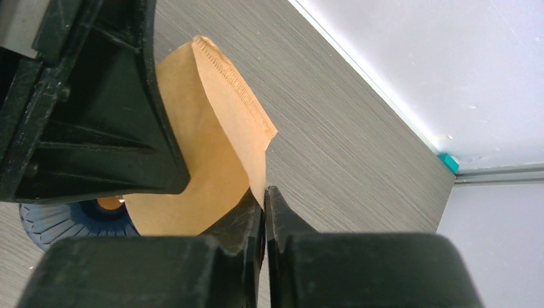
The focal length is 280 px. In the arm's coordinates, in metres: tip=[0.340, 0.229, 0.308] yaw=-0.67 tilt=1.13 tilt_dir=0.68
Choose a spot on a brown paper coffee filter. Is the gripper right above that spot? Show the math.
Brown paper coffee filter: at (223, 128)
Where the gripper would land: (184, 207)
Error right in the picture: about -0.026 m, after correcting for the viewing angle (in raw pixels, the point is right of the landing spot)
Error up in the picture: about 0.029 m
Picture right, in the arm's axes = (cos(yaw), sin(yaw)) = (cos(-0.67), sin(-0.67)) = (0.784, -0.621)
Picture up, in the arm's axes = (-sin(yaw), cos(yaw)) = (0.621, 0.784)
Move = error right * picture right + error up * picture up = -0.026 * (0.784, -0.621) + 0.029 * (0.621, 0.784) = (-0.002, 0.039) m
Goal = tip + move = (0.340, 0.229) + (-0.002, 0.039) = (0.338, 0.268) m
Distance to move = sqrt((-0.002)^2 + 0.039^2) = 0.039 m
Lined up (within 0.02 m)? 0.039 >= 0.02, so no
